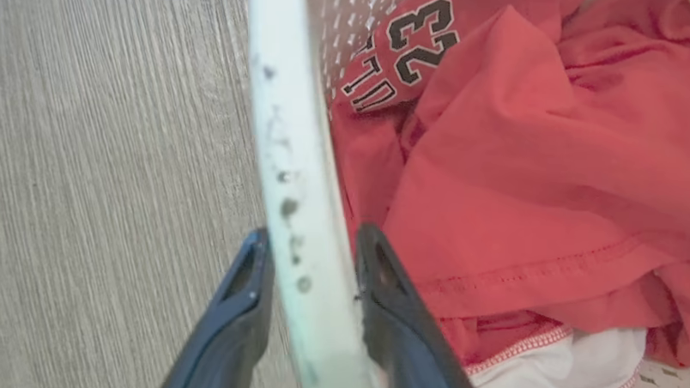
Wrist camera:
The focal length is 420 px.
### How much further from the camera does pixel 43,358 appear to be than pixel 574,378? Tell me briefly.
Around 3.4 centimetres deeper.

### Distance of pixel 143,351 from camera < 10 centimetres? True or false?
false

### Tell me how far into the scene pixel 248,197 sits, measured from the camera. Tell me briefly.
That's 22.9 centimetres.

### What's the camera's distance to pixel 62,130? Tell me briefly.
The depth is 21.7 centimetres.

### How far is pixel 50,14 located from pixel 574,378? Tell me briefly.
~32.0 centimetres

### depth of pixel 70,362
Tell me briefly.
The depth is 21.4 centimetres.

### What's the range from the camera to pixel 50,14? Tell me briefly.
It's about 22.2 centimetres away.

